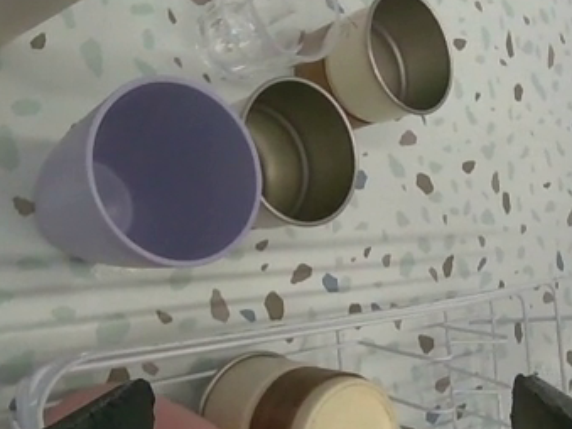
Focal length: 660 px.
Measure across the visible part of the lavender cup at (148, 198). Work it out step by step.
Real span ~ 7.6 cm
Edges: (148, 78), (148, 266)
Span in the image = 266 - 78 = 188 px
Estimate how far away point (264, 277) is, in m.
0.419
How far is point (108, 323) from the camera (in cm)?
34.9
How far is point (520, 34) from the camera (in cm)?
64.0
